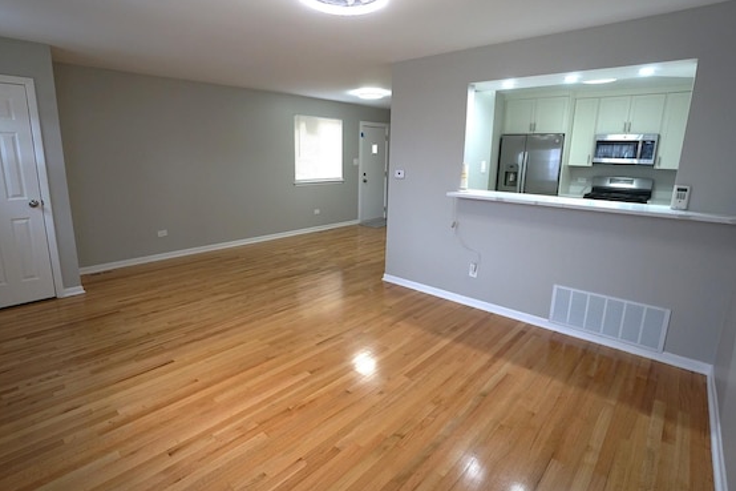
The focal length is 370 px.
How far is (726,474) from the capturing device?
175cm

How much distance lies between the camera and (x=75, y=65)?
4103mm

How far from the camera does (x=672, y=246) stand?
8.88 ft

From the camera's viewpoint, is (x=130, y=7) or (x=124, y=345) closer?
(x=130, y=7)

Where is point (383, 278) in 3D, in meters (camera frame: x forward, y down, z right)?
(4.59, 0.41, 0.19)

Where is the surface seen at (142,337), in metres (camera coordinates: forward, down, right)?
(3.06, 0.76, -1.89)

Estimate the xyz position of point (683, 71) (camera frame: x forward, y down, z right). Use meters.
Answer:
(2.73, -1.30, 2.34)

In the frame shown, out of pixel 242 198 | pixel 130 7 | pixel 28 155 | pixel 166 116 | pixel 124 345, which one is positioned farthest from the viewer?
pixel 242 198

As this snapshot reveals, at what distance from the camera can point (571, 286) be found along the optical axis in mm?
3198

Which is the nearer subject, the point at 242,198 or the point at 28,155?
the point at 28,155

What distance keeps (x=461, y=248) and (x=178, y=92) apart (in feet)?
14.3

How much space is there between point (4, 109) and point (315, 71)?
3.05 meters

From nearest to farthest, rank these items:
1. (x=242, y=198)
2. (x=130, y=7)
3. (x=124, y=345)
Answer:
(x=130, y=7)
(x=124, y=345)
(x=242, y=198)

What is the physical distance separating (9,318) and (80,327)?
2.64 feet

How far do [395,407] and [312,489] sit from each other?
71cm

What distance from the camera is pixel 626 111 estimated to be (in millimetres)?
4598

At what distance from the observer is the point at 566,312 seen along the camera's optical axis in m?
3.26

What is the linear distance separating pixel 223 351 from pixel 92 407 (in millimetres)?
861

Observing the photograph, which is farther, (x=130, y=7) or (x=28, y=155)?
(x=28, y=155)

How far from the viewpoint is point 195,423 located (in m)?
2.11

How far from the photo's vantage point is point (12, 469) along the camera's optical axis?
1.78 meters

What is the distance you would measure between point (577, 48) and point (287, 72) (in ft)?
10.3

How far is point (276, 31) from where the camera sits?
9.58 feet
